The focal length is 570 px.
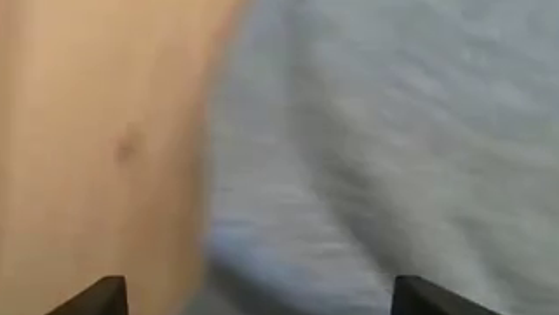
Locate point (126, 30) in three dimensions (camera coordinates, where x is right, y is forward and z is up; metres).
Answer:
(-0.040, 0.145, 0.033)

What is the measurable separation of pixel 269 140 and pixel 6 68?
69 millimetres

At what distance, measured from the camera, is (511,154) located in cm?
16.3

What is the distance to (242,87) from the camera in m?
0.150

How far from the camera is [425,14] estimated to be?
0.538 ft

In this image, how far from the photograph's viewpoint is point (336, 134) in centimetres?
15.3

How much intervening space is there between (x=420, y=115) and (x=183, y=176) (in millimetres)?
66

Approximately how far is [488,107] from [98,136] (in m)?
0.106

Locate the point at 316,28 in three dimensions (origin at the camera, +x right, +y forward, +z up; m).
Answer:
(0.009, 0.157, 0.034)

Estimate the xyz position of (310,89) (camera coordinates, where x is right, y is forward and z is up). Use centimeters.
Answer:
(0.8, 15.4, 1.8)

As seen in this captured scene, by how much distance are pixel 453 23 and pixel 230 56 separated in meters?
0.063

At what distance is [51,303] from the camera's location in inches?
5.14

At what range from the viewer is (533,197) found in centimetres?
16.3

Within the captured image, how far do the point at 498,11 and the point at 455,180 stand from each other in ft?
0.163

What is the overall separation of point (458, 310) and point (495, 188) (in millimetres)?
81

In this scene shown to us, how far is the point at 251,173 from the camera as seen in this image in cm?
14.7

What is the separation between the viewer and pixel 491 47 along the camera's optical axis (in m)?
0.167

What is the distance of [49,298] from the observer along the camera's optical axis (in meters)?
0.131
